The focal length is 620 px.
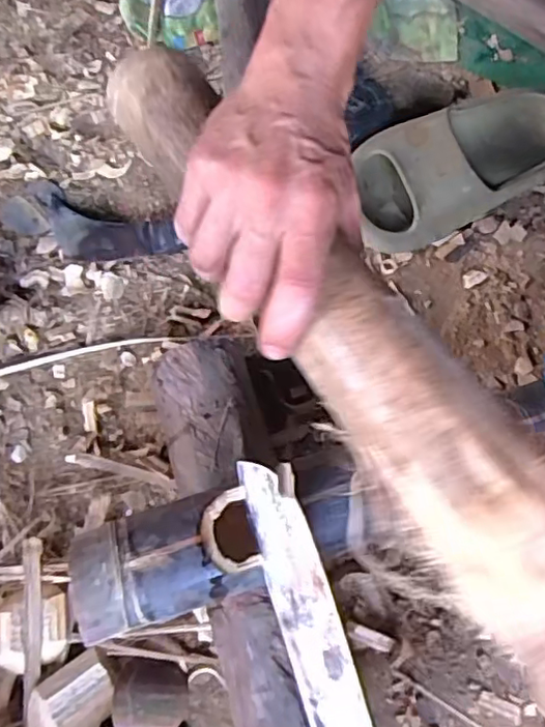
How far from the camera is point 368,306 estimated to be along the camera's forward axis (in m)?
0.289

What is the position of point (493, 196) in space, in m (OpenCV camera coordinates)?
(0.198, -0.152, 0.519)

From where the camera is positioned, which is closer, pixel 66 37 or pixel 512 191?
pixel 512 191

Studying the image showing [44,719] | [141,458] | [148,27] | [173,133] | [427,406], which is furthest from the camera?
[148,27]

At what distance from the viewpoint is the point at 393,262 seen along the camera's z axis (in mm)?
537

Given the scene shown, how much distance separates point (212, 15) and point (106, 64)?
4.86 inches

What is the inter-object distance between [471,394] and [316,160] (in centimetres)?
13.3

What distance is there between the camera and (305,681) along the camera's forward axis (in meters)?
0.354

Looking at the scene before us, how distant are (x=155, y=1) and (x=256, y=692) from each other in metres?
0.630

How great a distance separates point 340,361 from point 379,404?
2.6 centimetres

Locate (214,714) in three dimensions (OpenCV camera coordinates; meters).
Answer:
(-0.034, 0.215, 0.439)

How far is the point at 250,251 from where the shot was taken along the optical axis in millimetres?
293

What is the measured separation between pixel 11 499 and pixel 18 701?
124mm

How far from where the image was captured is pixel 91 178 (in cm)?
57.2

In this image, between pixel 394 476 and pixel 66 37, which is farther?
pixel 66 37

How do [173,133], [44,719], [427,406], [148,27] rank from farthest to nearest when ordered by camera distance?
[148,27]
[44,719]
[173,133]
[427,406]

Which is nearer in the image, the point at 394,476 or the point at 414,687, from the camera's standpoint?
the point at 394,476

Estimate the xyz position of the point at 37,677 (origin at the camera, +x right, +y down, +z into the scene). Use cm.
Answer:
(-14.1, 18.5, 42.4)

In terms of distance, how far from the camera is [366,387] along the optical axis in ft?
0.921

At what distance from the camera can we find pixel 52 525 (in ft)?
1.555

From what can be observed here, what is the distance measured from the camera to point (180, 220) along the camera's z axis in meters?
0.329

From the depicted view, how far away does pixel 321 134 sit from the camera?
11.75 inches

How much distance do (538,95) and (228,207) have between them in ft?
1.333
